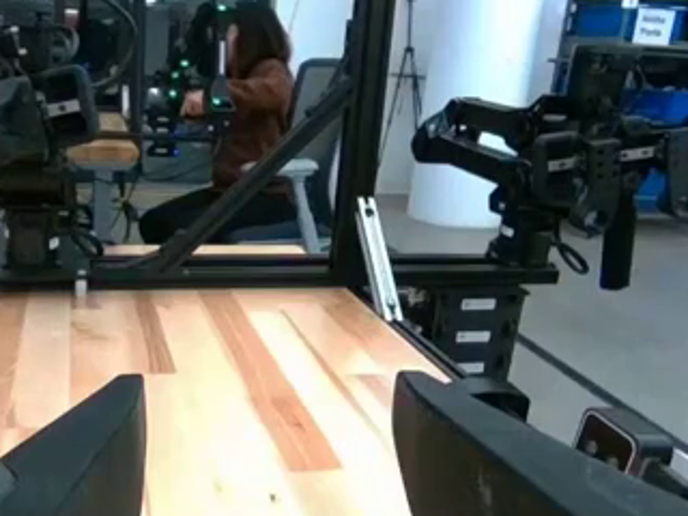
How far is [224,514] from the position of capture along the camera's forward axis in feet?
1.307

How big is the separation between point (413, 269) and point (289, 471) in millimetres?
463

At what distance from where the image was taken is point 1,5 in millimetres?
562

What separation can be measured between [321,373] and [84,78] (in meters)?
0.318

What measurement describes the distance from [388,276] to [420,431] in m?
0.693

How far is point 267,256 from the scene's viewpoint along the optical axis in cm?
86.2

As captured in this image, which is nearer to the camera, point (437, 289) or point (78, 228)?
point (78, 228)

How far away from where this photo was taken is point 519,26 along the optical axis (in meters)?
4.581

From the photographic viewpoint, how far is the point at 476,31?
4.572 metres

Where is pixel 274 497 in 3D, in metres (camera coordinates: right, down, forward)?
(-0.043, 0.147, 0.423)

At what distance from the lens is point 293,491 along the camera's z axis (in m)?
0.434

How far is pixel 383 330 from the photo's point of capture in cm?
73.1

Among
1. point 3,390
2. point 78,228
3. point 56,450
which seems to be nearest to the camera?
point 56,450

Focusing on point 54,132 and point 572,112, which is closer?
point 54,132

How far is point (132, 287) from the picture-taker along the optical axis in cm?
76.3

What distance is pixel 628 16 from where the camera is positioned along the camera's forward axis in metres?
5.213

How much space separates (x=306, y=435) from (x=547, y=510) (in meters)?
0.447

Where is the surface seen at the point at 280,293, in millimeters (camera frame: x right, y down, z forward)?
(-76, 41, 810)

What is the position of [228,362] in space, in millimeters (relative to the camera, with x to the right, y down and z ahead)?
(-102, 92, 605)

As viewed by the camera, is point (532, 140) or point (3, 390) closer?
point (3, 390)

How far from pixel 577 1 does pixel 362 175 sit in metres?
5.107

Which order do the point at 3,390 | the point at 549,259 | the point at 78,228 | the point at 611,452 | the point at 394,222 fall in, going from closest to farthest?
the point at 611,452 < the point at 3,390 < the point at 78,228 < the point at 549,259 < the point at 394,222

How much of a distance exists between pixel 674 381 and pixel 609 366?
0.769ft
